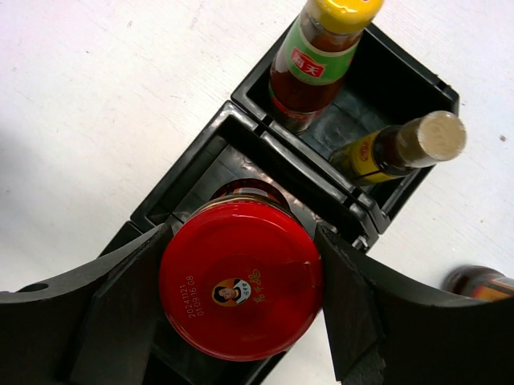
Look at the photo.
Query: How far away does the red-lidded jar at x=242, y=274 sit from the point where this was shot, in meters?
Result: I'd say 0.117 m.
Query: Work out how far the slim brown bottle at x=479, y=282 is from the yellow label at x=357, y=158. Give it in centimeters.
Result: It's about 17.2 cm.
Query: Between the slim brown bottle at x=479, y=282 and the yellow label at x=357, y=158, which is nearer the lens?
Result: The yellow label is in front.
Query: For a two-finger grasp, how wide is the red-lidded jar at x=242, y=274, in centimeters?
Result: I'd estimate 6.2 cm.
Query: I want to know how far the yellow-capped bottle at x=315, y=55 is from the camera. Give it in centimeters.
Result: That's 16.6 cm.
